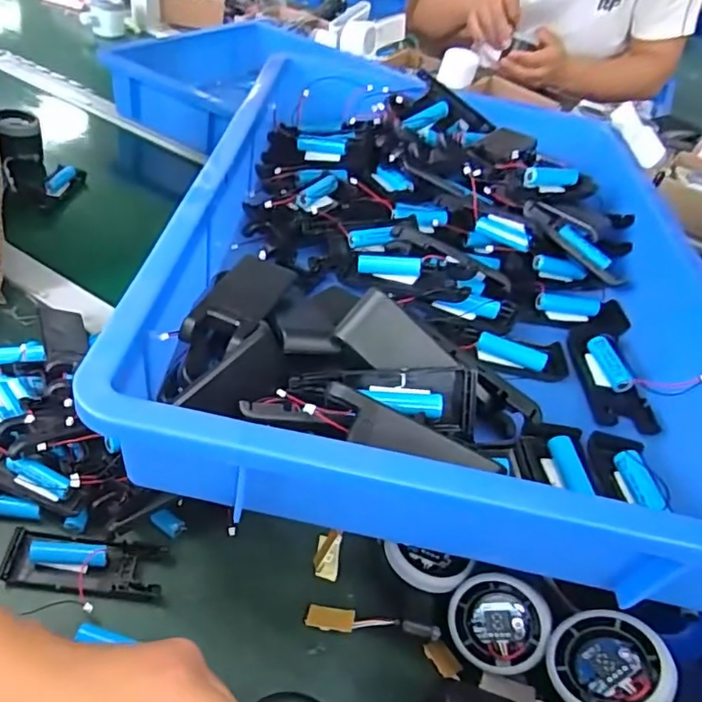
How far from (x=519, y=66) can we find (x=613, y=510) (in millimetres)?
1146

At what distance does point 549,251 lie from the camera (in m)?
0.545

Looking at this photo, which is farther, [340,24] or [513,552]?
[340,24]

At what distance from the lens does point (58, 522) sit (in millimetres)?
361

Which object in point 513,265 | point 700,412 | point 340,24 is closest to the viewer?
point 700,412

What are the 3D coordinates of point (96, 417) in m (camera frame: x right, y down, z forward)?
(-0.114, 0.031, 0.240)

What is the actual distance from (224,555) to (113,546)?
7.7cm

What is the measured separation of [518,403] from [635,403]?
130mm

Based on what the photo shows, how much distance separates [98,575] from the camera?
34.6 cm

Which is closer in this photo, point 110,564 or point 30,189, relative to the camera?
point 110,564

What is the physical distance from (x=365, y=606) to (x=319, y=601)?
3.4cm

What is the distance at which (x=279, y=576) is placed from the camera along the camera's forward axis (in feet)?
1.241

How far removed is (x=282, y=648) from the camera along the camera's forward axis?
341 millimetres

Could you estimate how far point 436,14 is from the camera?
4.710ft

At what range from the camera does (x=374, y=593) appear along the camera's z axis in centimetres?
39.1

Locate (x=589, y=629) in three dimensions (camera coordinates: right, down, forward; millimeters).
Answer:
(128, 156, 321)

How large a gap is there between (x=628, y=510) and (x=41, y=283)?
0.537 metres

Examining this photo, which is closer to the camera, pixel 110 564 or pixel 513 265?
pixel 110 564

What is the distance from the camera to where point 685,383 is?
0.419m

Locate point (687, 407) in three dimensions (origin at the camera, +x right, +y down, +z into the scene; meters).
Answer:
(0.212, 0.044, 0.412)

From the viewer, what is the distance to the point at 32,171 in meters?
0.686

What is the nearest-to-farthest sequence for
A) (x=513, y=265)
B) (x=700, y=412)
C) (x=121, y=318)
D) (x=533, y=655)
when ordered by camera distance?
1. (x=121, y=318)
2. (x=533, y=655)
3. (x=700, y=412)
4. (x=513, y=265)

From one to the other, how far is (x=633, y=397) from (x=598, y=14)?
3.907 ft
